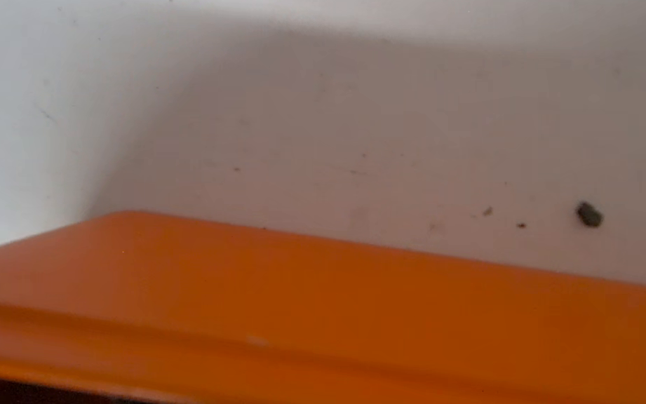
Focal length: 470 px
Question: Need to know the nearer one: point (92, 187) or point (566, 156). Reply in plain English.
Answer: The closer one is point (566, 156).

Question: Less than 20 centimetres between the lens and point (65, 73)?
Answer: Yep.

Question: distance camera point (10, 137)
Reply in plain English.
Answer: That's 11.4 centimetres.

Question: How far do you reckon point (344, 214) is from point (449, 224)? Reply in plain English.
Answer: Approximately 2.3 centimetres.

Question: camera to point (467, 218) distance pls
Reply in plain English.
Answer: Somewhere near 9.7 centimetres.

